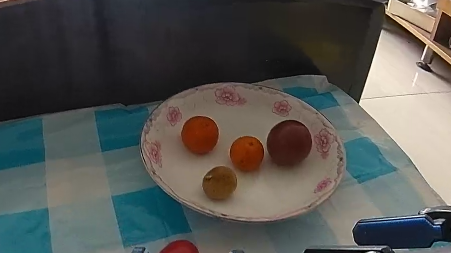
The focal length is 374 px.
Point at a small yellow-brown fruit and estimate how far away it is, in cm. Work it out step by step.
Location: (218, 182)
Opposite edges: (202, 183), (237, 183)
Span in the image = 237 - 202 = 35 px
Physical span ≈ 2.9 cm
Depth = focal length × physical span / span in the image = 374 × 2.9 / 35 = 31.0 cm
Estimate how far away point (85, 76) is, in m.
0.362
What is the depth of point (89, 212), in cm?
30.3
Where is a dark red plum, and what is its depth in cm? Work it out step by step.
Location: (289, 142)
Opposite edges: (289, 120), (289, 167)
Span in the image = 167 - 120 = 47 px
Physical span ≈ 4.2 cm
Depth = focal length × physical span / span in the image = 374 × 4.2 / 47 = 33.4 cm
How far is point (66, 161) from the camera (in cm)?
34.3
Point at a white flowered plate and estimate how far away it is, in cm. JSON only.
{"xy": [327, 169], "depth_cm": 31.1}
